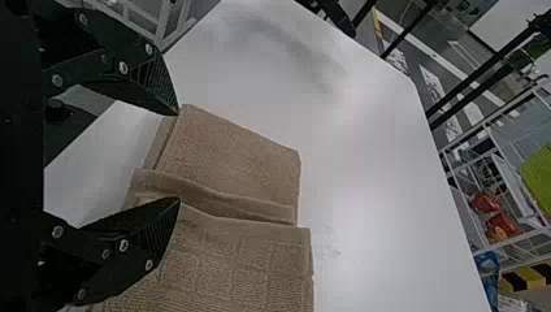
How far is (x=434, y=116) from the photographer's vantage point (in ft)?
10.46

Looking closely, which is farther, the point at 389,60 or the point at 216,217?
the point at 389,60

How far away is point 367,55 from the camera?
2.742 feet

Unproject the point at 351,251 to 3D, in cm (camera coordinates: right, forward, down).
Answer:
(9.1, 35.9, 12.3)

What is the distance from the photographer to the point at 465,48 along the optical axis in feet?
22.59

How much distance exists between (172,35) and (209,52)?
1.34 metres

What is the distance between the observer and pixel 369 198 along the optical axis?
1.445 ft

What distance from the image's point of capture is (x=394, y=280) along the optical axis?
1.201 feet

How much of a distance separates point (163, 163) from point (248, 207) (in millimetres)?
98

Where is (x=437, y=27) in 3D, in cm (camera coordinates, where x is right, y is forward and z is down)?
(368.7, 654.7, -297.0)

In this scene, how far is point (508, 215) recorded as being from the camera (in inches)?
58.66

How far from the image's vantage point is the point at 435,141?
2784mm

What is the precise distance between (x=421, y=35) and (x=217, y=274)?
21.276 feet

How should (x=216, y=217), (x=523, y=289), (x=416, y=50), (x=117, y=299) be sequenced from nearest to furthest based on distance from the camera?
(x=117, y=299), (x=216, y=217), (x=523, y=289), (x=416, y=50)

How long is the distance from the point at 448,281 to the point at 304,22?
660 mm

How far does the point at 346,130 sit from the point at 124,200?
388mm

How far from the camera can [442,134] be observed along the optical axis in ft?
9.82

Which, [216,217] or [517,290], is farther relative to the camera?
[517,290]

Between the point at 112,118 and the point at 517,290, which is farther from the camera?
the point at 517,290

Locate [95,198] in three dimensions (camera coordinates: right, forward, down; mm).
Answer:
(-166, 251, 39)

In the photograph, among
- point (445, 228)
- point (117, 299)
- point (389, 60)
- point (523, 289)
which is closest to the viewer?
point (117, 299)

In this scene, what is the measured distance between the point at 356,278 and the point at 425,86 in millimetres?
4040

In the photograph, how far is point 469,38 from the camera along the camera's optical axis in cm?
674.5
